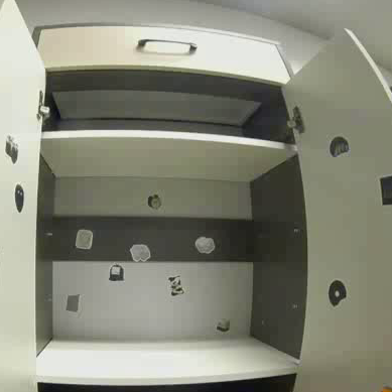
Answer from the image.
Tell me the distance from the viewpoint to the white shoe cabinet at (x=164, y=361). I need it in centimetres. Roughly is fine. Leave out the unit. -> 50
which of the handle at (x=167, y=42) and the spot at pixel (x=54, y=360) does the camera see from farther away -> handle at (x=167, y=42)
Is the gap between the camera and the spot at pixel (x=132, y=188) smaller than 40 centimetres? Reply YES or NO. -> NO.
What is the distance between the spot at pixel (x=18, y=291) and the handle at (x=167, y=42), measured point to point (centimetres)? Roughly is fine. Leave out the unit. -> 62
